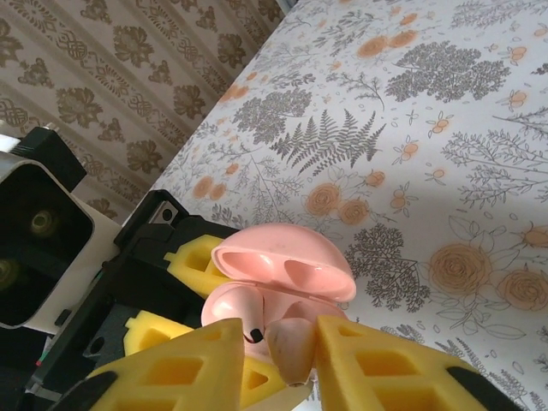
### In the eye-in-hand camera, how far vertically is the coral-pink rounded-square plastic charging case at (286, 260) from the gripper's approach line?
1.4 centimeters up

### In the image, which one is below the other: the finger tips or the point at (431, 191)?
the finger tips

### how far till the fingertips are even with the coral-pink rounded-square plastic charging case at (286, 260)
approximately 1.5 centimeters

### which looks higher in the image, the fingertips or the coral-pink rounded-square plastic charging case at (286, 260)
the coral-pink rounded-square plastic charging case at (286, 260)

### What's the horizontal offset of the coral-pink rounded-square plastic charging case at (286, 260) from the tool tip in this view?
0.2 centimeters to the right

